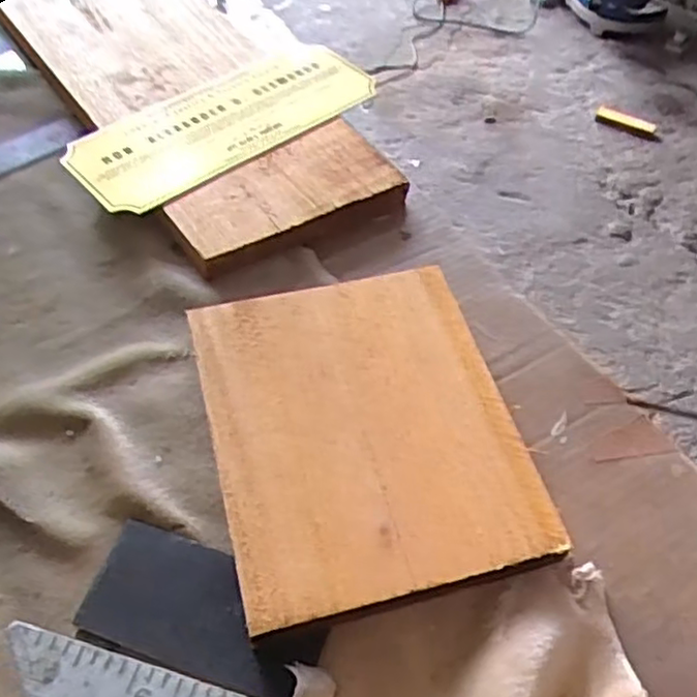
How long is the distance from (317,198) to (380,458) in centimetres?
18.7

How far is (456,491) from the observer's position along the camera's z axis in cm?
33.1

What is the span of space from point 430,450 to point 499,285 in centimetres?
13.8

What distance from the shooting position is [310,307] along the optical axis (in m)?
0.392

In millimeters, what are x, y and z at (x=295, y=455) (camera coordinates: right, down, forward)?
(-25, 50, 336)

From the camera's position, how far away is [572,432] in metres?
0.377

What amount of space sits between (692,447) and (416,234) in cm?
105.6

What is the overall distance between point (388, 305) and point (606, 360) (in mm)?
1069

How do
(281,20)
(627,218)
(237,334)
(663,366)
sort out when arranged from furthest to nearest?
1. (281,20)
2. (627,218)
3. (663,366)
4. (237,334)

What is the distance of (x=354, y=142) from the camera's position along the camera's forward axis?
48.4cm

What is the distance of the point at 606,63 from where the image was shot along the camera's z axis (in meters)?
1.898

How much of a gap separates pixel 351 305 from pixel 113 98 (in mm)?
253

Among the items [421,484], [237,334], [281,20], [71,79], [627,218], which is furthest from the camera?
[281,20]

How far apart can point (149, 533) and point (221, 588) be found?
4.3 cm

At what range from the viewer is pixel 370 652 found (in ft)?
1.002

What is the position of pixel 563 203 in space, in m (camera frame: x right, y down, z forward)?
(0.485, -0.329, 1.628)

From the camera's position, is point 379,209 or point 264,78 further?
point 264,78

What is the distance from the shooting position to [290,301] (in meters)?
0.393

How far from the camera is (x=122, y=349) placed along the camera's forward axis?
394 mm

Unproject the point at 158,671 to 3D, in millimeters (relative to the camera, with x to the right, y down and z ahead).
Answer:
(-40, 68, 152)

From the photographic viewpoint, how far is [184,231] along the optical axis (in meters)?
0.435

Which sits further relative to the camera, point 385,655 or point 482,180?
point 482,180

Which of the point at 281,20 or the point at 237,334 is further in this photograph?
the point at 281,20
